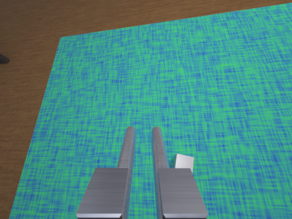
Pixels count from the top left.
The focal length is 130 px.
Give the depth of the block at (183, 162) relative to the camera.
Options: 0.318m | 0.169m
0.318m
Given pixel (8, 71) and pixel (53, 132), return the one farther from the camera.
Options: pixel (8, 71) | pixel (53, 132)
pixel (8, 71)
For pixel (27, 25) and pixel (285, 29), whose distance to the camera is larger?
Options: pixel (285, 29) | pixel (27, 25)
pixel (27, 25)
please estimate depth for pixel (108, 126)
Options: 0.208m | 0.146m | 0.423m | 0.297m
0.423m
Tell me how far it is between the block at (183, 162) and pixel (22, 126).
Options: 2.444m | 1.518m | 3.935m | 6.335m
1.518m
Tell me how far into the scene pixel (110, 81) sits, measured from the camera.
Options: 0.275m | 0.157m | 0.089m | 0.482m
0.482m
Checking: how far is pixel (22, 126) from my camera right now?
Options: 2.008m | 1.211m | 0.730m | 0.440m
1.211m
